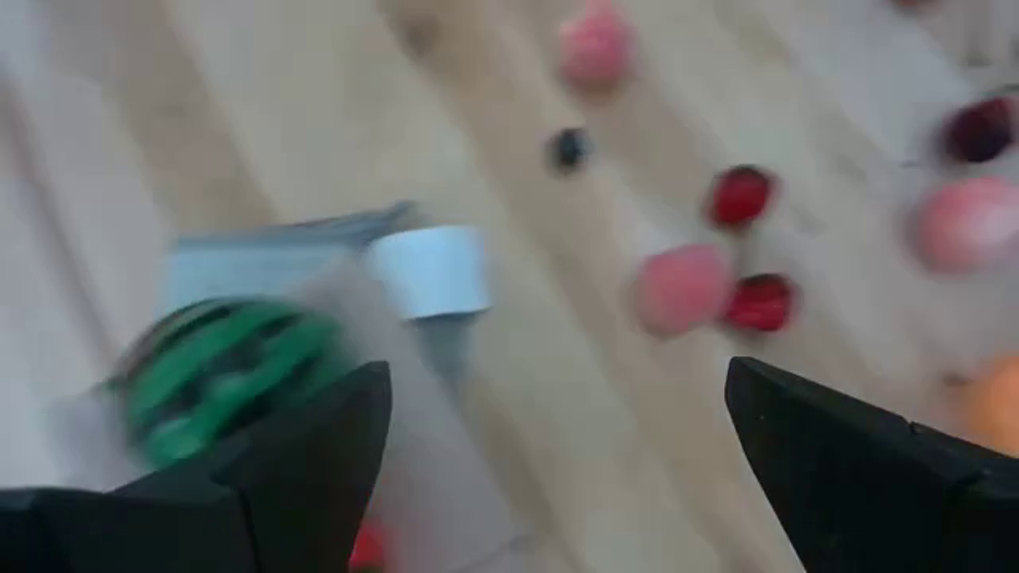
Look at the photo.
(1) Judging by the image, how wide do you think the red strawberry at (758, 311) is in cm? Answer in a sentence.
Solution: The span of the red strawberry at (758, 311) from edge to edge is 2 centimetres.
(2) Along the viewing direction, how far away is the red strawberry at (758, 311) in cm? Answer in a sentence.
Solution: The red strawberry at (758, 311) appears at a camera distance of 18 centimetres.
